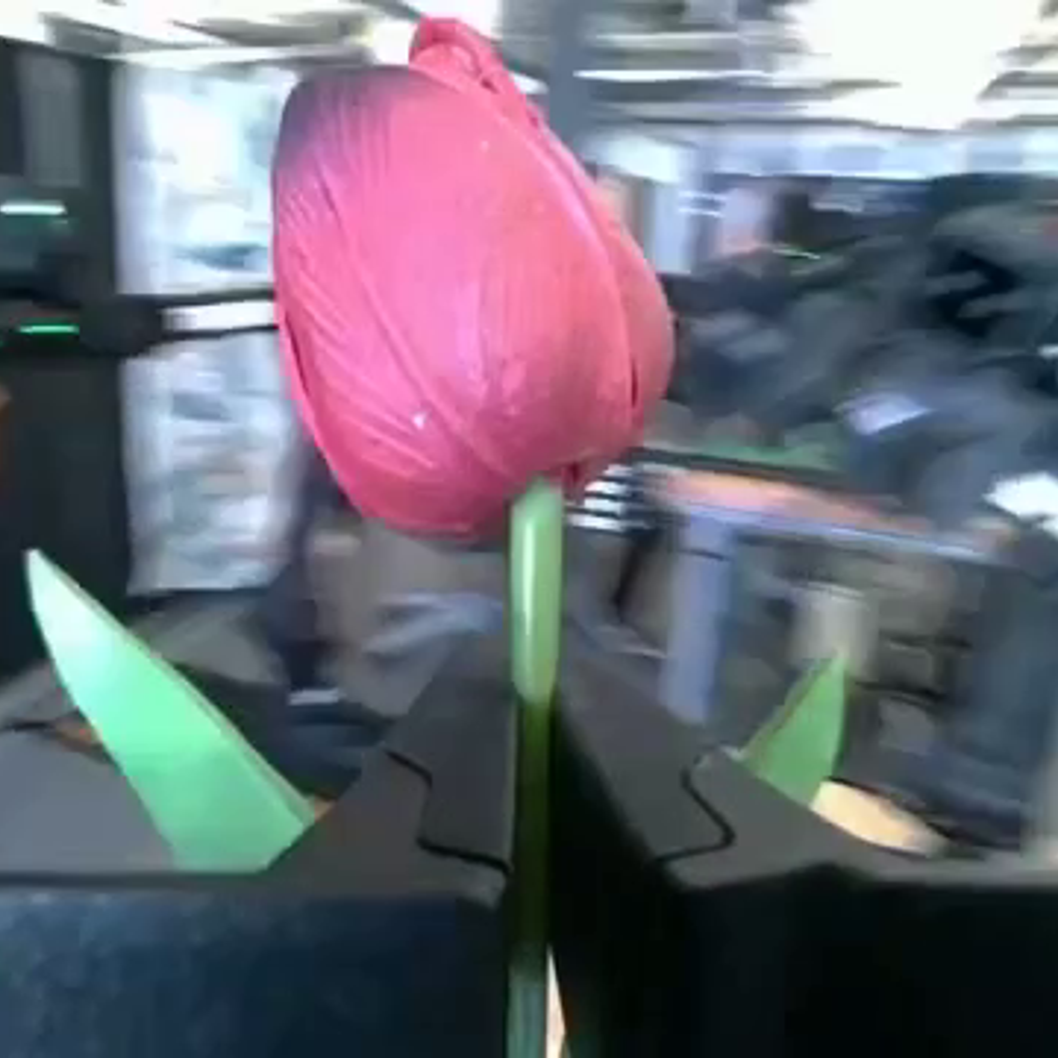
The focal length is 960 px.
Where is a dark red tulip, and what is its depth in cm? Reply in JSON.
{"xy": [459, 280], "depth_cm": 8.4}
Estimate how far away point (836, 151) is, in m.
3.104
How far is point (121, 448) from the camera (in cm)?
294.2
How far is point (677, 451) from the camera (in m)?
2.456
